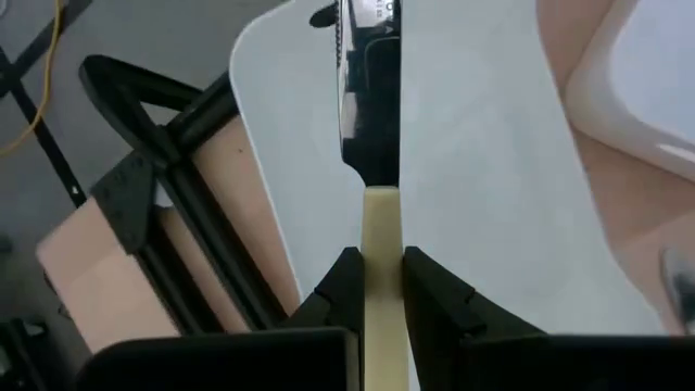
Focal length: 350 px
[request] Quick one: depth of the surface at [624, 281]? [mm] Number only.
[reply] 200
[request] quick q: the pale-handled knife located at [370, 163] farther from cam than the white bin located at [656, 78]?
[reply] nope
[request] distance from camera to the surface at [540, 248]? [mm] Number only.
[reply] 209
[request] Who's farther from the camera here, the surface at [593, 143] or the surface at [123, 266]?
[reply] surface at [123, 266]
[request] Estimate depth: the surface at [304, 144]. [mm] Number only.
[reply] 174
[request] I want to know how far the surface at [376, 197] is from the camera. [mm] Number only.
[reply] 90
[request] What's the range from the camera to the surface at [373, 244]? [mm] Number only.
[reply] 91
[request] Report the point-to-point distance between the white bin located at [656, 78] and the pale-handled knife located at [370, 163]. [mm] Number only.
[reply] 163
